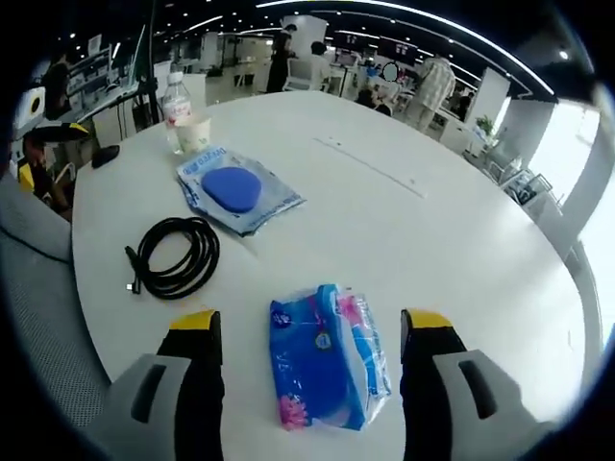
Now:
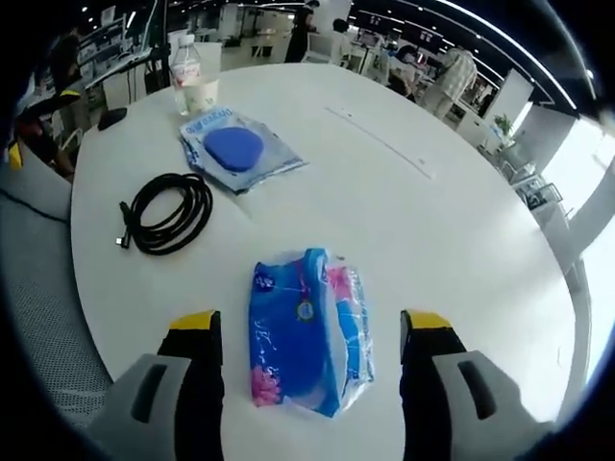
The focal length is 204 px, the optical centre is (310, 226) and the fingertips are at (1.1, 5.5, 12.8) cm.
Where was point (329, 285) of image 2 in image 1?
[342, 316]
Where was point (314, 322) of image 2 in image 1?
[332, 350]
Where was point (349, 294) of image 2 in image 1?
[360, 320]
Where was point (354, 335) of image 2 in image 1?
[369, 356]
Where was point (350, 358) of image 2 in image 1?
[368, 378]
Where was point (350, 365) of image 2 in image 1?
[369, 383]
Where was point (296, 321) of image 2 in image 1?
[315, 351]
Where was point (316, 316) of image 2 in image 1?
[334, 345]
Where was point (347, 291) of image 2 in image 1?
[358, 318]
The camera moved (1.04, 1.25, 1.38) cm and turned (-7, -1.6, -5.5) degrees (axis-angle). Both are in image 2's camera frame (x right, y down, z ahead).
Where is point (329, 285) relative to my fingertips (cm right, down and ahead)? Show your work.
In image 1: (342, 316)
Lens distortion: too large to triangulate
Depth by eye ≈ 14.3 cm
Right of the camera ≈ 1.3 cm
Down from the camera ≈ 4.3 cm
From the fingertips = (right, down, depth) - fingertips = (1.3, 4.3, 14.3) - (1.1, 5.5, 12.8) = (0.2, -1.2, 1.5) cm
If I closed now, would that point be between the fingertips? no
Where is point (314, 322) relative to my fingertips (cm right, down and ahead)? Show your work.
In image 1: (332, 350)
Lens distortion: too large to triangulate
Depth by eye ≈ 13.4 cm
Right of the camera ≈ 0.3 cm
Down from the camera ≈ 6.8 cm
From the fingertips = (right, down, depth) - fingertips = (0.3, 6.8, 13.4) - (1.1, 5.5, 12.8) = (-0.8, 1.3, 0.6) cm
If I closed now, would that point be between the fingertips? maybe
